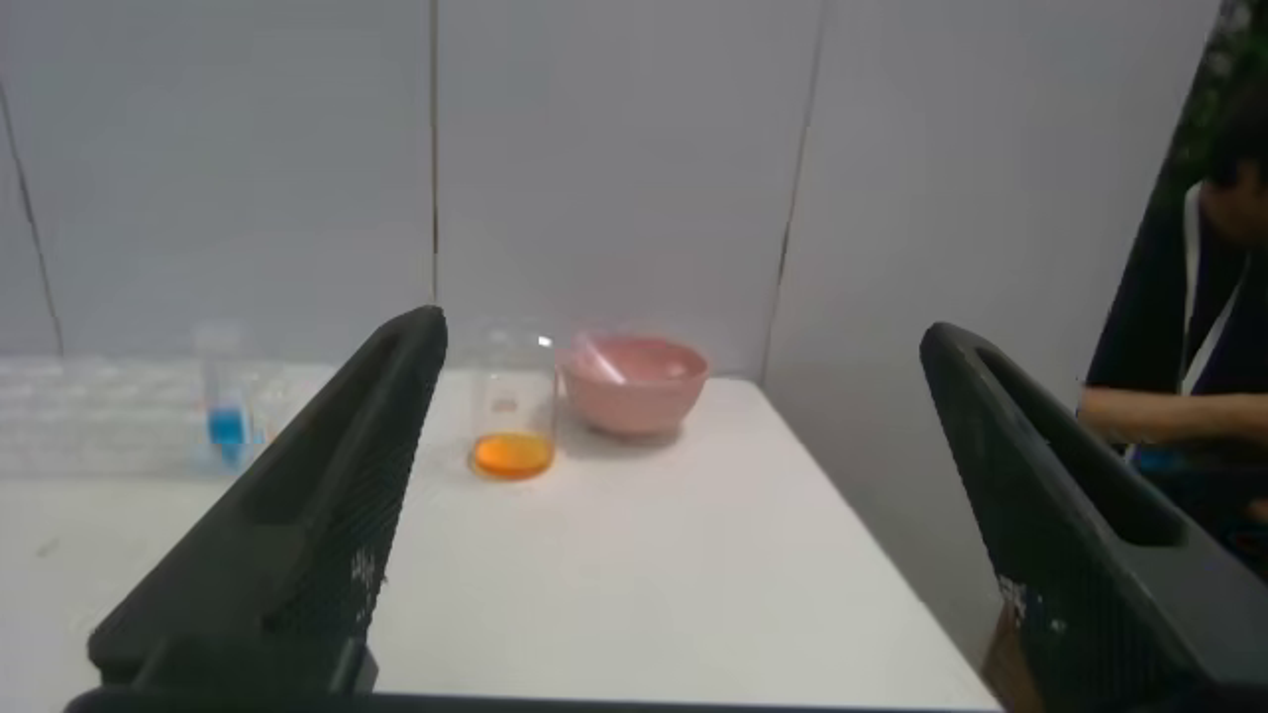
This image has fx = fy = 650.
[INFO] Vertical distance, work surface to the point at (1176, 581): 251 millimeters.
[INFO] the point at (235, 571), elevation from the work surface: 246 millimeters.
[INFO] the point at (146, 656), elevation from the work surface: 244 millimeters.
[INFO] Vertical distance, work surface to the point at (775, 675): 0 millimeters.
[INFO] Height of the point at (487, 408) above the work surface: 46 millimeters.
